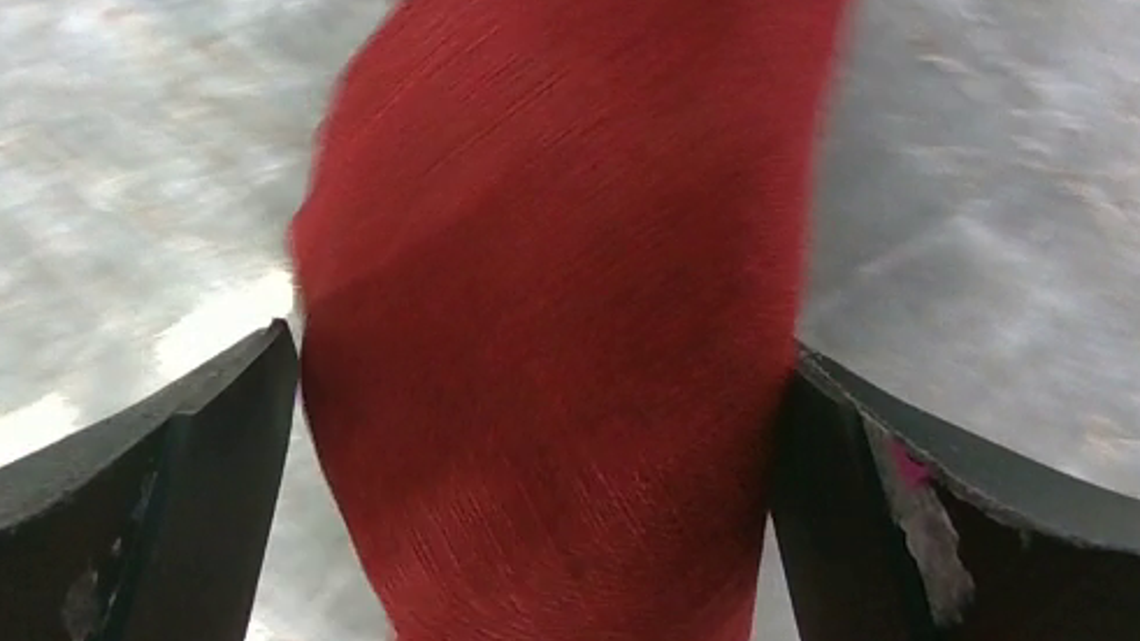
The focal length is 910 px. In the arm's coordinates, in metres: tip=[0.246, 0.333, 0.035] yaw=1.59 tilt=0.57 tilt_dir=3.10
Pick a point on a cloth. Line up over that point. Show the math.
Cloth: pixel (551, 221)
Where the gripper would land: (517, 349)
Offset right in the picture ~ 0.005 m
Offset up in the picture ~ 0.028 m
Picture right, in the arm's axes = (cos(yaw), sin(yaw)) = (cos(1.59), sin(1.59)) = (-0.019, 1.000)
Picture up, in the arm's axes = (-sin(yaw), cos(yaw)) = (-1.000, -0.019)
Move = offset right * picture right + offset up * picture up = 0.005 * (-0.019, 1.000) + 0.028 * (-1.000, -0.019) = (-0.028, 0.004) m
New position = tip + move = (0.246, 0.333) + (-0.028, 0.004) = (0.218, 0.337) m
Distance to move = sqrt((-0.028)**2 + 0.004**2) = 0.028 m
Lined up already (within 0.02 m)? 0.028 >= 0.02, so no
